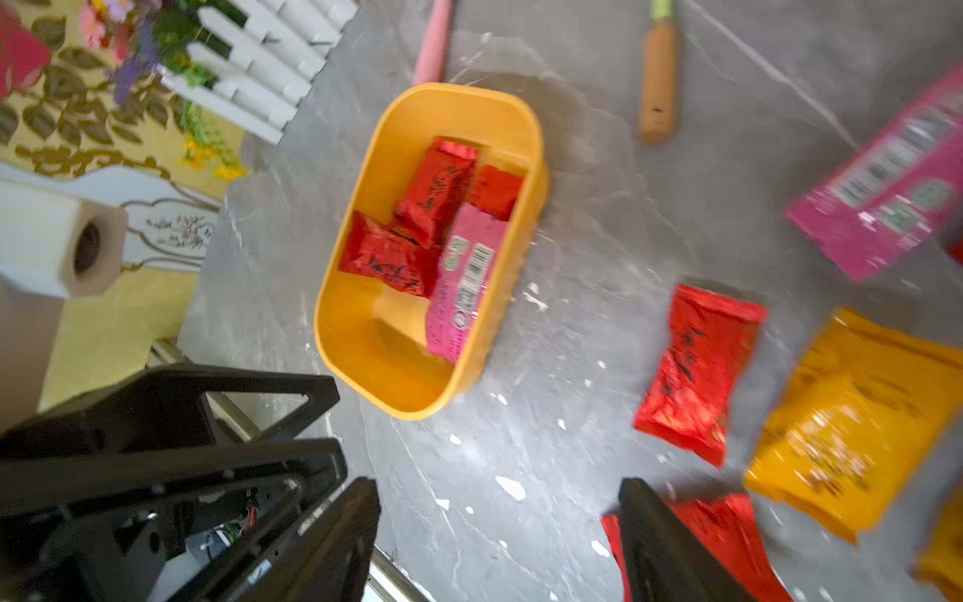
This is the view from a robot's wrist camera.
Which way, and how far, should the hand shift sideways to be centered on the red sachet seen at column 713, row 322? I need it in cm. Right: 14.2cm
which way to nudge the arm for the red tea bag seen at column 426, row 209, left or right Left
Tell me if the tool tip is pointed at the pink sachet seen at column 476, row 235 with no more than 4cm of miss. Yes
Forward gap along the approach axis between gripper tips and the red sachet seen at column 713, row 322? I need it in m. Around 0.127m
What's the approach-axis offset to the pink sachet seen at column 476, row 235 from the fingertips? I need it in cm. Around 19.6cm
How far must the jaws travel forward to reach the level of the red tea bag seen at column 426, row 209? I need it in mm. Around 247mm
